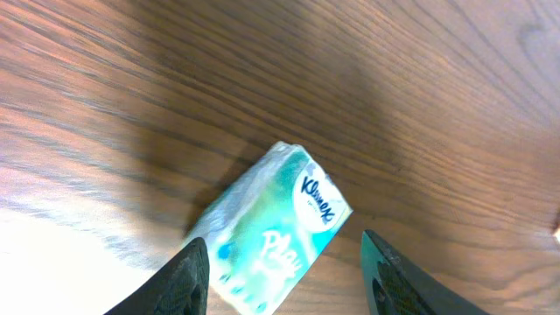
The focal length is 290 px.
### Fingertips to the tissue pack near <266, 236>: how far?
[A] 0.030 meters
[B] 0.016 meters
[A]

